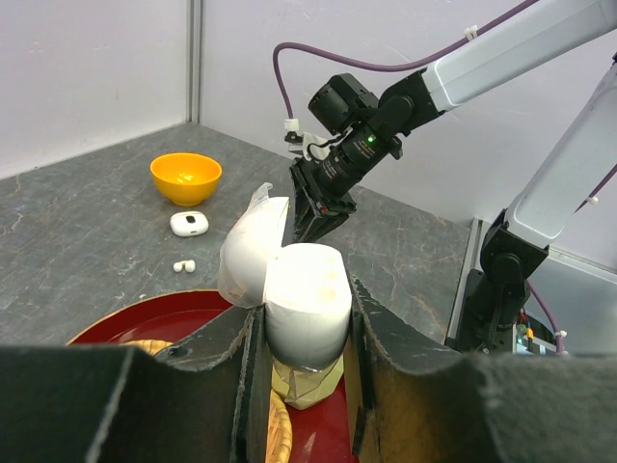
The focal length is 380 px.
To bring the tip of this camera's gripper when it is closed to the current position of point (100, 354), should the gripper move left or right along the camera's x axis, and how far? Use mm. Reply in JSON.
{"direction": "left", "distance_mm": 18}

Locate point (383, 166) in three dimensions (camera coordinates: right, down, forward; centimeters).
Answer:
(15.1, -14.6, 82.7)

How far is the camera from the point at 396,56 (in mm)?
718

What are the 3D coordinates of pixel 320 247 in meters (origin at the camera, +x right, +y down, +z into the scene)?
(0.002, 0.005, 0.132)

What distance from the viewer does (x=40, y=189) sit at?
588mm

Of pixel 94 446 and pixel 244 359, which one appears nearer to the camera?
pixel 94 446

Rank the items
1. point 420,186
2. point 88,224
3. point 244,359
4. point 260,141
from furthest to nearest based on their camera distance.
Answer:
point 260,141 > point 420,186 > point 88,224 > point 244,359

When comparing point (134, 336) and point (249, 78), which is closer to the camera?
point (134, 336)

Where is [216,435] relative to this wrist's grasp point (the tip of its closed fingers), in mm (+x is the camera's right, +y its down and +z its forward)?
(-14, 14, -89)

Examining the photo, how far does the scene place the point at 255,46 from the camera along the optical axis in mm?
831

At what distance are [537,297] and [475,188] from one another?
0.911 ft

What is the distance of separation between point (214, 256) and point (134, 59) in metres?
0.501

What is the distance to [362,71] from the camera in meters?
0.756

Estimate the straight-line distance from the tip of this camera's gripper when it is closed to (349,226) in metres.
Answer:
0.535

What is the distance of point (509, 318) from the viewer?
1.644 feet

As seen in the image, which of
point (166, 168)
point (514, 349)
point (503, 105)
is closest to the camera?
point (514, 349)

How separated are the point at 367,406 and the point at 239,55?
0.917m

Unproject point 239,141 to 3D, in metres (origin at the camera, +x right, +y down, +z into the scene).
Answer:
(-0.177, -0.218, 0.898)

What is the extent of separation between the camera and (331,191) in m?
0.531

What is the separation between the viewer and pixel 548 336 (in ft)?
1.751

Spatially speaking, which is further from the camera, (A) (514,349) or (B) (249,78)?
(B) (249,78)

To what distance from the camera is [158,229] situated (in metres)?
0.566

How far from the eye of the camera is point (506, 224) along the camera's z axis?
45.2 centimetres

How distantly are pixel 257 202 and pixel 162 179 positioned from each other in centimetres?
49.9

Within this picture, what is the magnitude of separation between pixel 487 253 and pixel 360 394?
1.456 feet

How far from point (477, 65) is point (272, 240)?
0.370m

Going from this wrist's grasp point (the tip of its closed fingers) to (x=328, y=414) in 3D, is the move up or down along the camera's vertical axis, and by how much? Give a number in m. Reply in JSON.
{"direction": "down", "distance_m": 0.159}
